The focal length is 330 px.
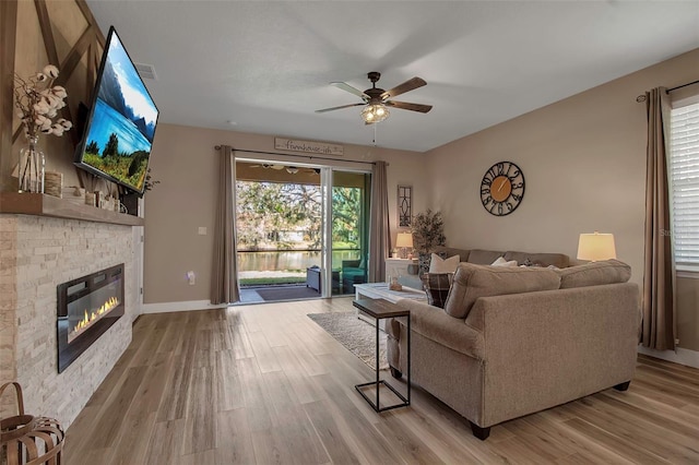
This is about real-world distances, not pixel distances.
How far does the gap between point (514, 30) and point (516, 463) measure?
118 inches

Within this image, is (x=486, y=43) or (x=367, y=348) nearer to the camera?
(x=486, y=43)

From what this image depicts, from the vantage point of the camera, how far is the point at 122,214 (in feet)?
9.12

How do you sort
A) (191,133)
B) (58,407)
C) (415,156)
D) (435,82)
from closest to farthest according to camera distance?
1. (58,407)
2. (435,82)
3. (191,133)
4. (415,156)

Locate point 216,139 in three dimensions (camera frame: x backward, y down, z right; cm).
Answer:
(-524, -148, -210)

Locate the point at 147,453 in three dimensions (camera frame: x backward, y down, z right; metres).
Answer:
(-1.77, 1.18, -1.08)

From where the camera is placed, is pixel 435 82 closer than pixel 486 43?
No

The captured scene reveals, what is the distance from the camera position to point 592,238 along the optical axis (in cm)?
320

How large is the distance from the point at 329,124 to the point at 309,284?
3.75m

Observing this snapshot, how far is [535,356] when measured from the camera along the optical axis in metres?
2.00

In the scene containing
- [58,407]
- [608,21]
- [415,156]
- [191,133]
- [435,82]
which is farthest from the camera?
[415,156]

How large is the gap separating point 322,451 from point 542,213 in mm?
3988

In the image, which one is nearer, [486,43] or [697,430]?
[697,430]

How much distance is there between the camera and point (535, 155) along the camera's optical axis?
4441 millimetres

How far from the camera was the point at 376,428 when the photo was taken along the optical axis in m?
2.01

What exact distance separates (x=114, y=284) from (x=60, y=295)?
114 cm

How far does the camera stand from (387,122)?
4.93 meters

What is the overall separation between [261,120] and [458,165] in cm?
341

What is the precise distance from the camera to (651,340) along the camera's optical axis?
3.10 metres

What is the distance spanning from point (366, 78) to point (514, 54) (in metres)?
1.40

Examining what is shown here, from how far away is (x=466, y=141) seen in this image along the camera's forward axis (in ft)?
18.6

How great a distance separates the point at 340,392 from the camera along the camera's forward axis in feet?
8.10

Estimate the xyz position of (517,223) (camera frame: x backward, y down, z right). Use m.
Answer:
(-4.73, -0.13, 2.39)
